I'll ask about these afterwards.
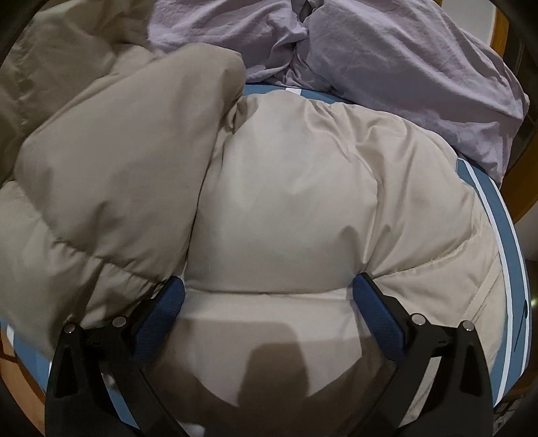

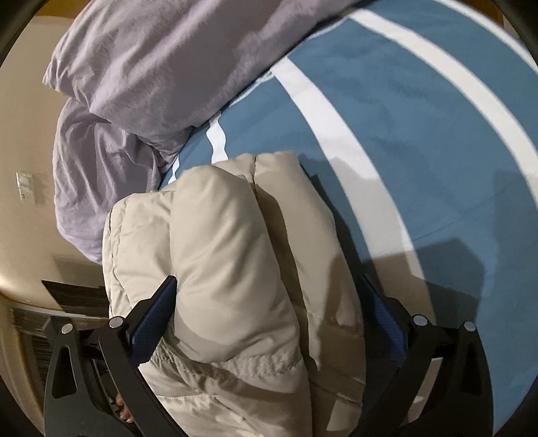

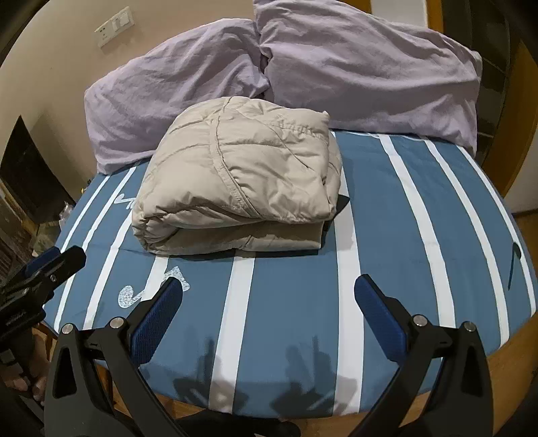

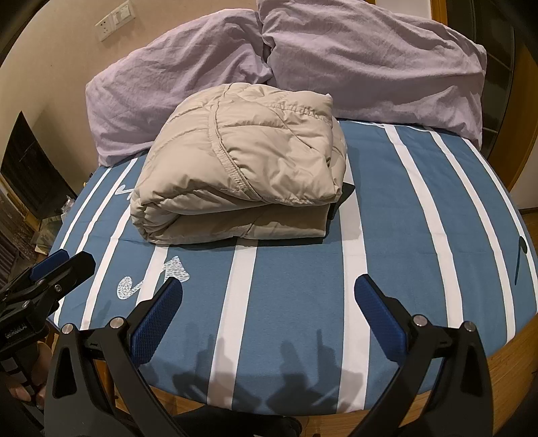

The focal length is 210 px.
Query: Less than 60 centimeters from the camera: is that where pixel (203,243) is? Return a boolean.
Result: true
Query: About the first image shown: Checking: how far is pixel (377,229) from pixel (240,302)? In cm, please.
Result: 8.3 centimeters
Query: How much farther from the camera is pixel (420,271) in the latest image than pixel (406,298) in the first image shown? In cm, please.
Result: 10.0 centimeters
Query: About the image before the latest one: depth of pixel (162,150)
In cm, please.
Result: 27.2 centimeters
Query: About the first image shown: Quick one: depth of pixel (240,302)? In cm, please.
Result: 10.3 centimeters
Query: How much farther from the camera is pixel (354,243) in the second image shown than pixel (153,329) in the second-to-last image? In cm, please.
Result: 5.7 centimeters
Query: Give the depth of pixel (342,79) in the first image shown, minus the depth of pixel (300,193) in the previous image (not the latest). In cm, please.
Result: 7.1 centimeters
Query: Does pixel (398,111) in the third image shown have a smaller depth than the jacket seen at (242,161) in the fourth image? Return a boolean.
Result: false
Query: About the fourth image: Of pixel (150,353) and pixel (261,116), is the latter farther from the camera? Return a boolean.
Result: true
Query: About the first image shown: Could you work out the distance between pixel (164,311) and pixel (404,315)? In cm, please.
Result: 10.6 centimeters
